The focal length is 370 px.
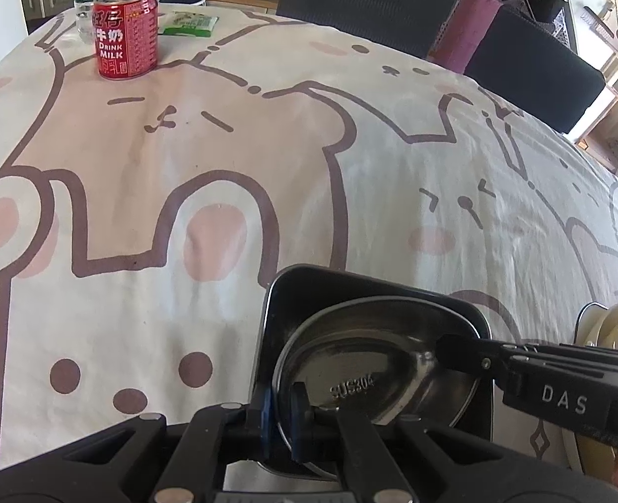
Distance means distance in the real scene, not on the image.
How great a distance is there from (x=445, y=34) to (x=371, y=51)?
1529mm

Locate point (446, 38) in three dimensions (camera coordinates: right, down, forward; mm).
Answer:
(695, -1094, 1560)

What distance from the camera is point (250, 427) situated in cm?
9.0

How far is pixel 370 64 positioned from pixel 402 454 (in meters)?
0.459

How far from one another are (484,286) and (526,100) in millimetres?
907

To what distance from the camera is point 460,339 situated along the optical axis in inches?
7.01

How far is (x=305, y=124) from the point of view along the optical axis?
0.328 metres

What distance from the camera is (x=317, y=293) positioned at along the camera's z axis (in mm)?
181

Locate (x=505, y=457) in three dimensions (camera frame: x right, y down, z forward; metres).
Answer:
(0.044, 0.043, 0.064)

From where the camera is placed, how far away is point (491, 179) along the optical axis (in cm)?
36.6

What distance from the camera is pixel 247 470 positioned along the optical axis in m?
0.168

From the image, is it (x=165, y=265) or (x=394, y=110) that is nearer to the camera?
(x=165, y=265)

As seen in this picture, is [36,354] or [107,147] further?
[107,147]

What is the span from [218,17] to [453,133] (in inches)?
13.18

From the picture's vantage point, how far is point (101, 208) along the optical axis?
23.3 cm

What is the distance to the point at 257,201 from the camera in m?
0.267

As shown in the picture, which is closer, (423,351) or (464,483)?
(464,483)

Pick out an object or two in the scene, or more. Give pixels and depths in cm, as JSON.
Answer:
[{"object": "green packet", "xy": [187, 23], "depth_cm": 39.2}, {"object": "red milk can", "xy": [126, 35], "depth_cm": 27.4}, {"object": "round steel bowl", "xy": [373, 368], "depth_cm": 18.9}, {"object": "dark rectangular metal tray", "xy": [299, 288], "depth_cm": 17.8}]
